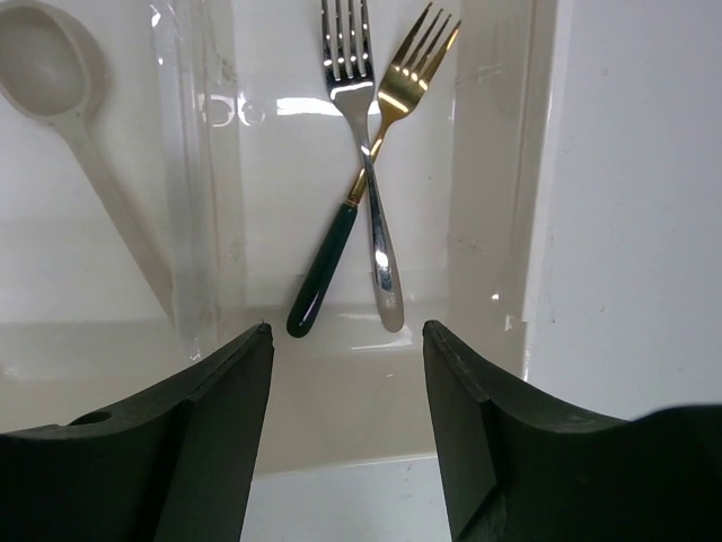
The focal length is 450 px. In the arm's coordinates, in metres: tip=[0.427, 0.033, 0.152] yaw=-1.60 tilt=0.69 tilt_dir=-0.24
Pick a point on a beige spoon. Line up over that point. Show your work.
Beige spoon: pixel (53, 76)
Spot straight below the gripper: (321, 271)
Gap right in the image ≈ -0.127 m
Gap up in the image ≈ 0.102 m
Image right, in the arm's axes = (cos(yaw), sin(yaw)) = (cos(-1.60), sin(-1.60)) = (-0.029, -1.000)
Image up, in the arm's axes = (-sin(yaw), cos(yaw)) = (1.000, -0.029)
Move = gap right × image right + gap up × image up = -0.127 × (-0.029, -1.000) + 0.102 × (1.000, -0.029) = (0.106, 0.124) m
Target = tip + move = (0.427, 0.033) + (0.106, 0.124) = (0.533, 0.157) m
Length of the move = √(0.106² + 0.124²) = 0.163 m
Lined up already (within 0.02 m)? 0.163 ≥ 0.02, so no
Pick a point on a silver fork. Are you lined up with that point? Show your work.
Silver fork: pixel (350, 72)
Spot straight below the gripper: (321, 271)
Gap right in the image ≈ 0.018 m
Gap up in the image ≈ 0.107 m
Image right, in the arm's axes = (cos(yaw), sin(yaw)) = (cos(-1.60), sin(-1.60)) = (-0.029, -1.000)
Image up, in the arm's axes = (-sin(yaw), cos(yaw)) = (1.000, -0.029)
Move = gap right × image right + gap up × image up = 0.018 × (-0.029, -1.000) + 0.107 × (1.000, -0.029) = (0.106, -0.021) m
Target = tip + move = (0.427, 0.033) + (0.106, -0.021) = (0.533, 0.012) m
Length of the move = √(0.106² + (-0.021)²) = 0.108 m
Lined up (within 0.02 m)? 0.108 ≥ 0.02, so no
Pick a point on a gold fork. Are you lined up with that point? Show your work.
Gold fork: pixel (410, 73)
Spot straight below the gripper: (321, 271)
Gap right in the image ≈ 0.050 m
Gap up in the image ≈ 0.107 m
Image right, in the arm's axes = (cos(yaw), sin(yaw)) = (cos(-1.60), sin(-1.60)) = (-0.029, -1.000)
Image up, in the arm's axes = (-sin(yaw), cos(yaw)) = (1.000, -0.029)
Move = gap right × image right + gap up × image up = 0.050 × (-0.029, -1.000) + 0.107 × (1.000, -0.029) = (0.106, -0.053) m
Target = tip + move = (0.427, 0.033) + (0.106, -0.053) = (0.533, -0.020) m
Length of the move = √(0.106² + (-0.053)²) = 0.119 m
Lined up (within 0.02 m)? 0.119 ≥ 0.02, so no
